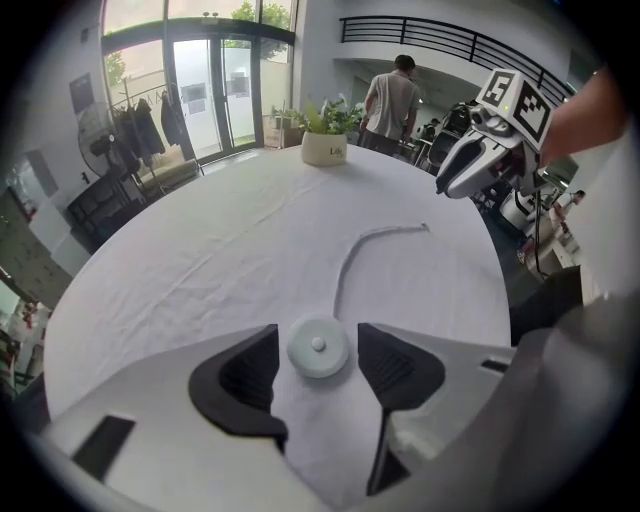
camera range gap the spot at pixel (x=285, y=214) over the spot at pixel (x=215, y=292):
8.4 cm
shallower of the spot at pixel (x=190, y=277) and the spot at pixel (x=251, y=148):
The spot at pixel (x=190, y=277)
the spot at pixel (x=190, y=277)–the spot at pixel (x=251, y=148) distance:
400.0 cm
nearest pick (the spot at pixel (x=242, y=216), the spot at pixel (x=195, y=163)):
The spot at pixel (x=242, y=216)
